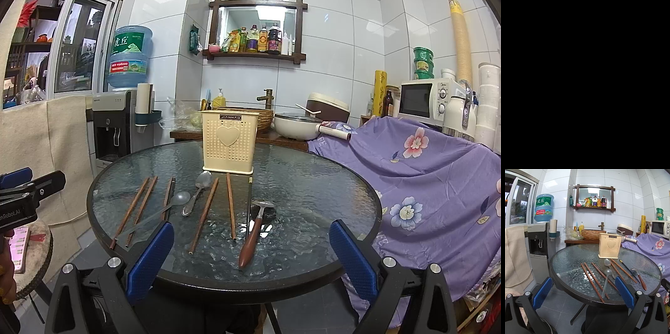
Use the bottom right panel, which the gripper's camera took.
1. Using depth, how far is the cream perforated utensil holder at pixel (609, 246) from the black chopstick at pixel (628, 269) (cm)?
They're about 18.6 cm apart.
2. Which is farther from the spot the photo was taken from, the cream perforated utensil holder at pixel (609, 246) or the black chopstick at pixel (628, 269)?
The cream perforated utensil holder sits farther back.
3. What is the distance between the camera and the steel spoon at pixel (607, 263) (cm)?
Close to 40.0 cm.
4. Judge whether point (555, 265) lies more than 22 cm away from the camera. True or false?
True
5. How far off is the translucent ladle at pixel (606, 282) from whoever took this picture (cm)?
26.6 cm.
